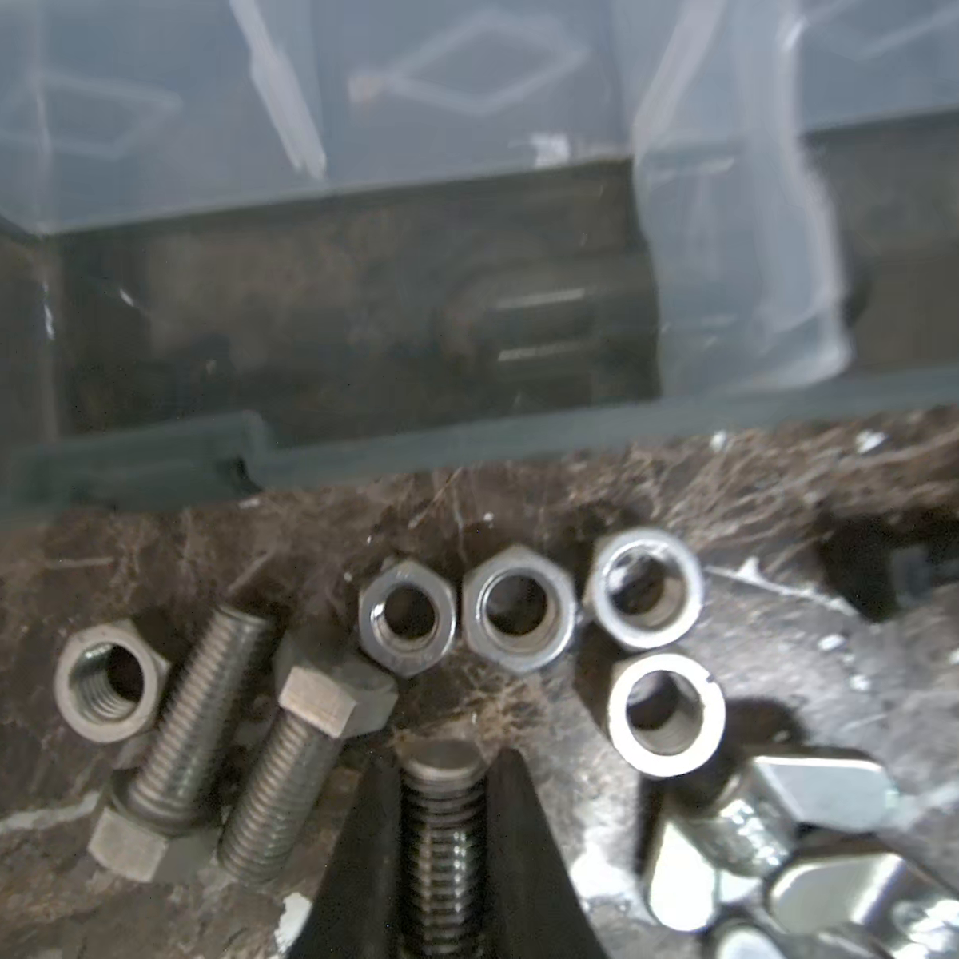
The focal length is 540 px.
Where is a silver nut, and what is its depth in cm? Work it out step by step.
Pixel: (518, 650)
Edges: (464, 581), (572, 637)
Span in pixels = √((572 − 464)² + (637 − 581)²) = 122 px
True span ≈ 2.5 cm
Depth = focal length × true span / span in pixels = 540 × 2.5 / 122 = 11.1 cm
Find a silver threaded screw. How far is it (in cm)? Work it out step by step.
Pixel: (177, 777)
Edges: (170, 702), (231, 731)
Span in pixels = √((231 − 170)² + (731 − 702)²) = 68 px
True span ≈ 1.4 cm
Depth = focal length × true span / span in pixels = 540 × 1.4 / 68 = 11.1 cm
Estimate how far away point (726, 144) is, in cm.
8.5
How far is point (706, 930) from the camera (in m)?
0.120
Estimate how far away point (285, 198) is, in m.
0.128
